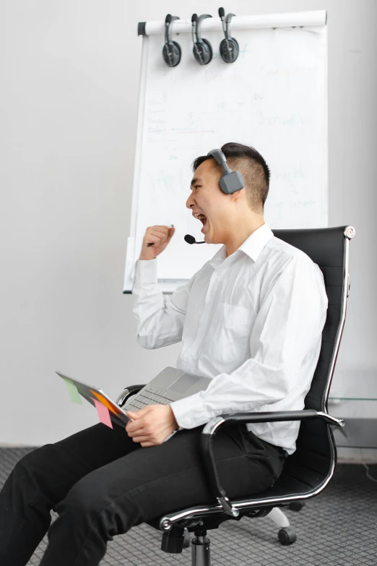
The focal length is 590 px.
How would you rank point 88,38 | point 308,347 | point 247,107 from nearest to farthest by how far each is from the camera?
point 308,347 → point 247,107 → point 88,38

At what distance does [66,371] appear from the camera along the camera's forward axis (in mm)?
2906

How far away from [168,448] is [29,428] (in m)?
1.94

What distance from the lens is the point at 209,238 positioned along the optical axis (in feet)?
4.96

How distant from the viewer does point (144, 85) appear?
2.31 meters

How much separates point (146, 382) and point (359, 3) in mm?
1970

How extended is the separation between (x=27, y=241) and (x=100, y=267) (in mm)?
384

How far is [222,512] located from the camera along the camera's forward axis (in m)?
1.18

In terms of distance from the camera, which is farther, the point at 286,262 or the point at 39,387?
the point at 39,387

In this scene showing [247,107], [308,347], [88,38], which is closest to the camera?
[308,347]

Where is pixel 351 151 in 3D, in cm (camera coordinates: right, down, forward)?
(73, -59, 264)

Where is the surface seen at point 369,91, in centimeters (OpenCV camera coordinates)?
(80, -85, 262)

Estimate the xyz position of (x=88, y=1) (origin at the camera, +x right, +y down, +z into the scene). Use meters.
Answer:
(-0.47, -1.33, 2.80)

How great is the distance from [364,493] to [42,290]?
1716 millimetres

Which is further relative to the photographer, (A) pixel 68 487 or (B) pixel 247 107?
(B) pixel 247 107

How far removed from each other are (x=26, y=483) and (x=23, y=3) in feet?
7.85

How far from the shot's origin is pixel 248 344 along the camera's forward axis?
1.38 m

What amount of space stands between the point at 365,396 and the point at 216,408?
0.66 m

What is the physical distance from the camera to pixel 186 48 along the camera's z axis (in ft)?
7.50

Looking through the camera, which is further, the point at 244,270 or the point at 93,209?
the point at 93,209

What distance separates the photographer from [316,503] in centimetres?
230

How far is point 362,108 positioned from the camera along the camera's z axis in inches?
104

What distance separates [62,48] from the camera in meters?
2.83
